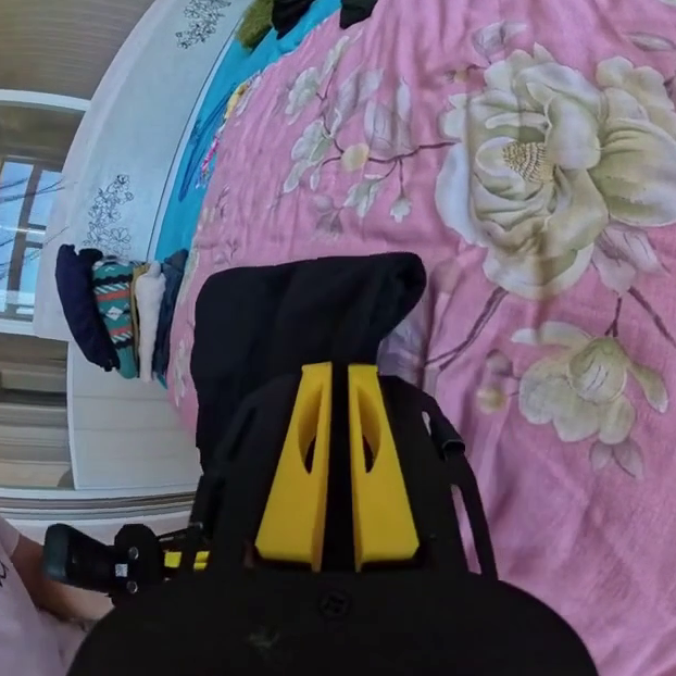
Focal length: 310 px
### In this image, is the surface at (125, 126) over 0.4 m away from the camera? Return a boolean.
true

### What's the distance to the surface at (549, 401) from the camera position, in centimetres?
13.6

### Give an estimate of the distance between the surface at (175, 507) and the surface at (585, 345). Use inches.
86.1

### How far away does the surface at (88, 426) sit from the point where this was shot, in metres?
1.267

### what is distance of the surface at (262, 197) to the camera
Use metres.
0.436

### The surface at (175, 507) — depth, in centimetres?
162.2

